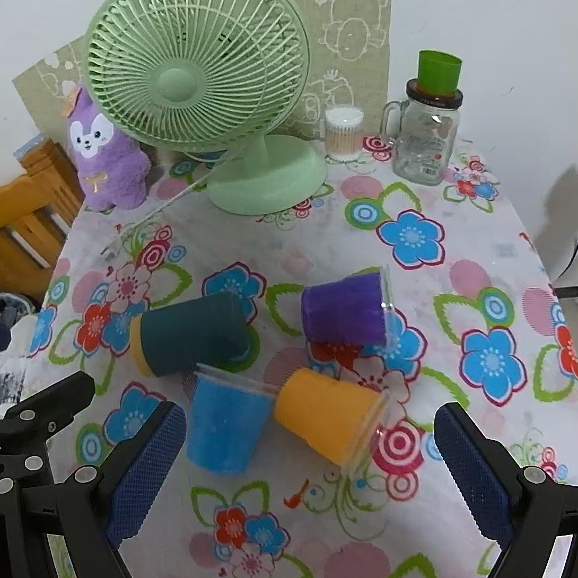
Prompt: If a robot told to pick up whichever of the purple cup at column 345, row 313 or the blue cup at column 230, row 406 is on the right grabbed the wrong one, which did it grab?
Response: the blue cup

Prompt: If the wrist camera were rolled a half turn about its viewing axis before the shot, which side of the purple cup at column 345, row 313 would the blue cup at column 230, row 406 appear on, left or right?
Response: right

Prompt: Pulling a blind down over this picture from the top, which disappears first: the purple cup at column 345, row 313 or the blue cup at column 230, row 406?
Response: the purple cup

